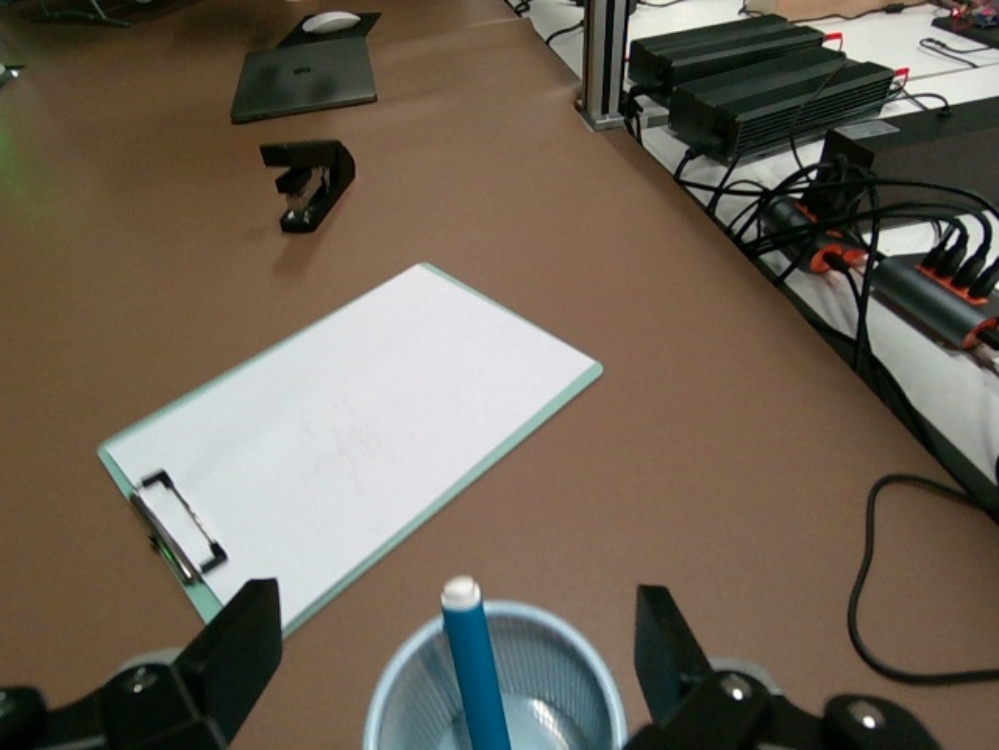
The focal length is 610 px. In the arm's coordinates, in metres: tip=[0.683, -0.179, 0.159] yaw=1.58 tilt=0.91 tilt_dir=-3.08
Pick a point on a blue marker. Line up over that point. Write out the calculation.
Blue marker: at (472, 664)
Going straight down, the gripper lands at: (489, 701)
Gap right in the picture ≈ -0.006 m
Gap up in the picture ≈ 0.009 m
Picture right, in the arm's axes = (cos(yaw), sin(yaw)) = (cos(1.58), sin(1.58)) = (-0.009, 1.000)
Picture up, in the arm's axes = (-sin(yaw), cos(yaw)) = (-1.000, -0.009)
Move = gap right × picture right + gap up × picture up = -0.006 × (-0.009, 1.000) + 0.009 × (-1.000, -0.009) = (-0.009, -0.006) m
Goal = tip + move = (0.683, -0.179) + (-0.009, -0.006) = (0.674, -0.185) m
Distance to move = √((-0.009)² + (-0.006)²) = 0.011 m
Lined up to begin with (within 0.02 m)? 0.011 < 0.02, so yes
